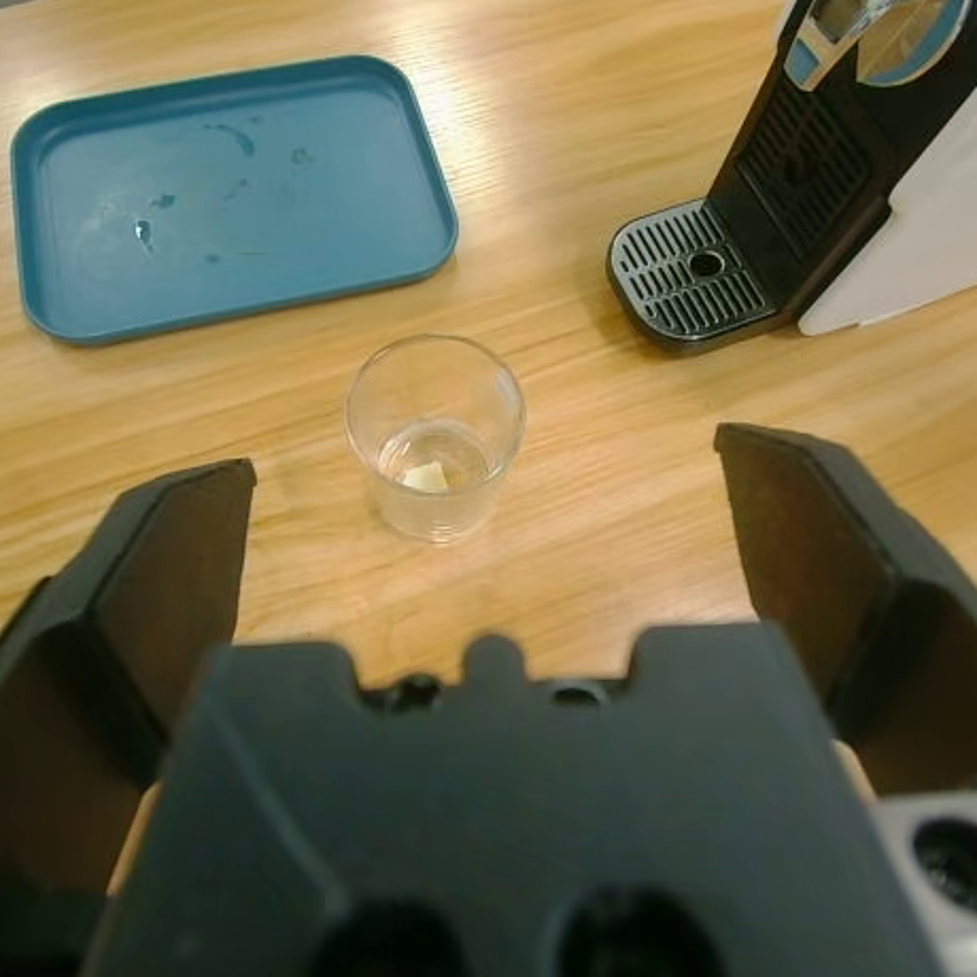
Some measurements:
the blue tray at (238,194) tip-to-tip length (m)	0.243
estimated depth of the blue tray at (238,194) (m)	0.373
